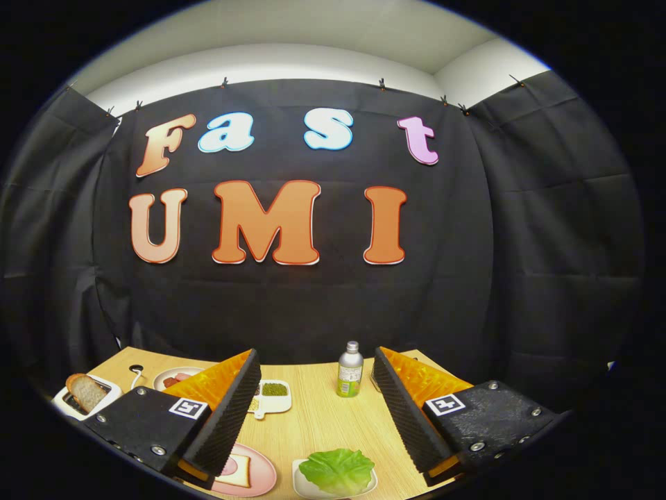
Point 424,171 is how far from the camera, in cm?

84.5 cm

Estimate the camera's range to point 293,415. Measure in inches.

15.6 in

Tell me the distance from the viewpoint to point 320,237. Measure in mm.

765 mm

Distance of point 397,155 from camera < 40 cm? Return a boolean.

false

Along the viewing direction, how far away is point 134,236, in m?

0.670 m

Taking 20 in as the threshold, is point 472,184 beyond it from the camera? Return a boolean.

true

